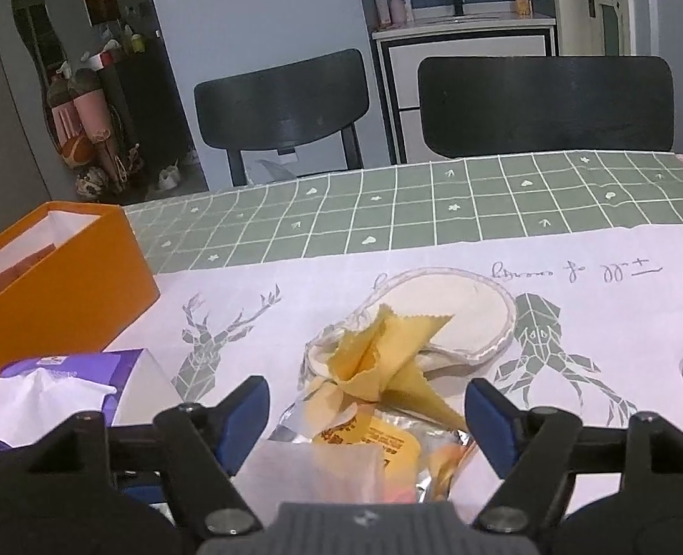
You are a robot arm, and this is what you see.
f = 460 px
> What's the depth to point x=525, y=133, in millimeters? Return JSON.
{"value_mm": 623}
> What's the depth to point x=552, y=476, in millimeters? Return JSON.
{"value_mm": 64}
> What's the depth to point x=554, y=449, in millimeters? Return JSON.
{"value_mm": 72}
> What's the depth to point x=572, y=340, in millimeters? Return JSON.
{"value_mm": 307}
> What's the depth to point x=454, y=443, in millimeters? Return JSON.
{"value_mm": 250}
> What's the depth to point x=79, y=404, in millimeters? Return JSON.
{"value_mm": 249}
